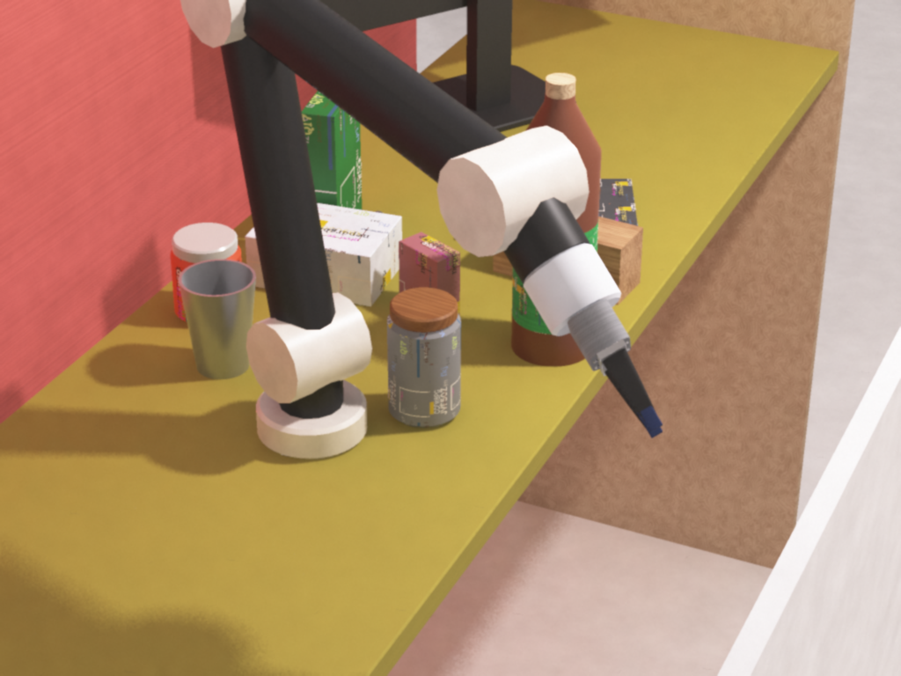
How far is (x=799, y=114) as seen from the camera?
2.701 m

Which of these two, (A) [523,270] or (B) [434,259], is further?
(B) [434,259]

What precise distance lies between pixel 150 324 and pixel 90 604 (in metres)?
0.490

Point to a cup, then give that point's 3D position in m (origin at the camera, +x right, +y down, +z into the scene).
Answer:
[219, 315], at (-0.237, -0.023, 2.031)

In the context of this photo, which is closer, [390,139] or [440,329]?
[390,139]

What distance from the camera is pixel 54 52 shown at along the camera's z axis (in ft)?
7.391

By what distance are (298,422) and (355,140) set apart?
50.0 centimetres

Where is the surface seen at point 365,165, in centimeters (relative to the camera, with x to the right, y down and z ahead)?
(-10.8, -22.0, 252.3)

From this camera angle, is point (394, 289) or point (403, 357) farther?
point (394, 289)

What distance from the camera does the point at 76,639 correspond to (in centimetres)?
171.6

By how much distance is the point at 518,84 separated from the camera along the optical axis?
2.719m

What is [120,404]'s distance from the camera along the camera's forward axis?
2.039 meters

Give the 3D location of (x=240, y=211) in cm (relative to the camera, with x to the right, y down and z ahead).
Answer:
(-29.1, -17.5, 274.5)

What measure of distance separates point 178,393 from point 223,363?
5.5 centimetres

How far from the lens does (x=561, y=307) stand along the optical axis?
1571 mm

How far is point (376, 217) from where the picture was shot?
2259 mm

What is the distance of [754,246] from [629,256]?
889 millimetres

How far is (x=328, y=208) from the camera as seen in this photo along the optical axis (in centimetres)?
227.9
